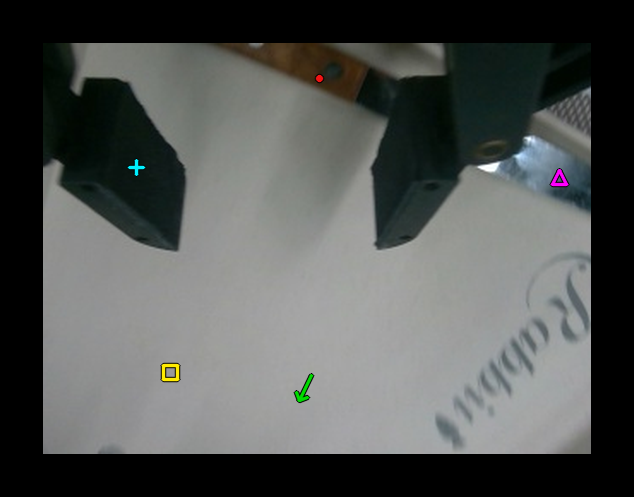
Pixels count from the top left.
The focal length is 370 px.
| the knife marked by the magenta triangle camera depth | 13.2 cm |
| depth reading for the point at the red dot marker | 13.3 cm |
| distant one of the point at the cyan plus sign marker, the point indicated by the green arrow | the point indicated by the green arrow |
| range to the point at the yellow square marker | 18.4 cm |
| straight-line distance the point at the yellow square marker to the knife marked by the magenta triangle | 18.9 cm |
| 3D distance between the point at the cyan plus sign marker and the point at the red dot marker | 8.0 cm |
